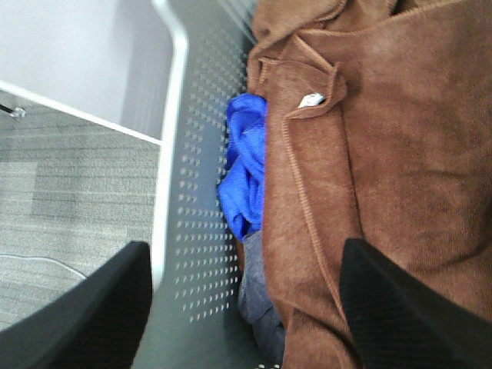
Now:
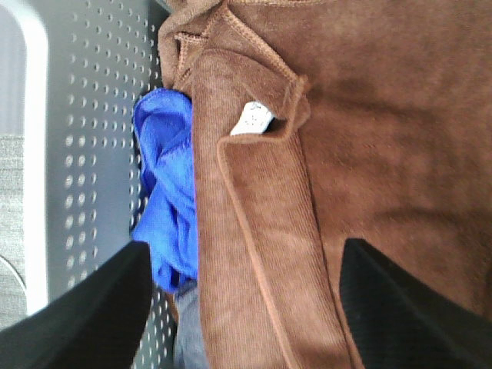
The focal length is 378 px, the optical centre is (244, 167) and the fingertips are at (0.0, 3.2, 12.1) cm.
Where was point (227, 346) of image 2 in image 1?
[279, 261]
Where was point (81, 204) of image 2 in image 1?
[191, 164]
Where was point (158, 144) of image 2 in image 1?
[242, 126]
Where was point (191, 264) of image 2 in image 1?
[258, 214]
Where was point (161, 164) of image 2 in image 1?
[243, 137]
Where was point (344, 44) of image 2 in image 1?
[379, 58]
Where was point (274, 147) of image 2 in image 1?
[322, 124]
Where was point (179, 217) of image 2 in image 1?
[252, 179]
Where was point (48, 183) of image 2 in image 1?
[175, 143]
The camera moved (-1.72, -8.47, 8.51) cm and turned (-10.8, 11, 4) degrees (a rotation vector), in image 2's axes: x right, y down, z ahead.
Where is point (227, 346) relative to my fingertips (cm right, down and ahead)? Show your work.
In image 1: (279, 261)
Lens distortion: small
With the camera's turn undone = (279, 261) rotated by (10.8, -11, -4) degrees = (210, 188)
Disparity in y = 188 - 346 = -158 px
Pixels from centre = 188 - 167 = 21 px
Depth = (focal length × move down - pixels from centre × move ahead) / disparity = (378 × (-8.47) - 21 × 8.51) / (-158) = (-3201.66 - 178.71) / (-158) = -3380.37 / (-158) = 21.4 cm
Right of the camera = (x - centre x) × depth / focal length = (227 - 244) × 21.4 / 378 = -1.0 cm
Down from the camera = (y - centre y) × depth / focal length = (346 - 167) × 21.4 / 378 = 10.1 cm
Offset = (right, down, depth) - fingertips = (-1.0, 10.1, 21.4) - (0.0, 3.2, 12.1) = (-1.0, 6.9, 9.3) cm
Between the fingers? no
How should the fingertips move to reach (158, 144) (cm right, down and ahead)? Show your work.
In image 1: (242, 126)
Lens distortion: small
With the camera's turn undone = (242, 126) rotated by (10.8, -11, -4) degrees = (161, 53)
Disparity in y = 53 - 144 = -91 px
Pixels from centre = 53 - 167 = -114 px
Depth = (focal length × move down - pixels from centre × move ahead) / disparity = (378 × (-8.47) - (-114) × 8.51) / (-91) = (-3201.66 - (-970.14)) / (-91) = -2231.52 / (-91) = 24.5 cm
Right of the camera = (x - centre x) × depth / focal length = (158 - 244) × 24.5 / 378 = -5.6 cm
Down from the camera = (y - centre y) × depth / focal length = (144 - 167) × 24.5 / 378 = -1.5 cm
Offset = (right, down, depth) - fingertips = (-5.6, -1.5, 24.5) - (0.0, 3.2, 12.1) = (-5.6, -4.7, 12.4) cm
Between the fingers? no
